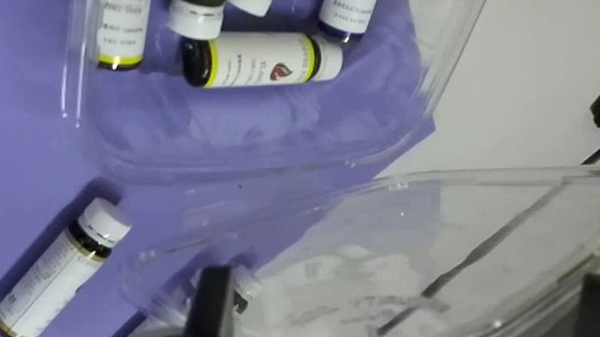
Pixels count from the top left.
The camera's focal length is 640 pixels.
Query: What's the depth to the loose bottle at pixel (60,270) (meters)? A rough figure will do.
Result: 0.30 metres
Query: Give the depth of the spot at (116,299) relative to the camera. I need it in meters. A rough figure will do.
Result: 0.35 metres
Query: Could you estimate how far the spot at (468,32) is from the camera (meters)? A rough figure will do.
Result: 0.41 metres
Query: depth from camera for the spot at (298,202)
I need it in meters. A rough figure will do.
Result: 0.39 metres
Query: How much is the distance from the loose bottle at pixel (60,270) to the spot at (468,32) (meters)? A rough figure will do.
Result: 0.28 metres
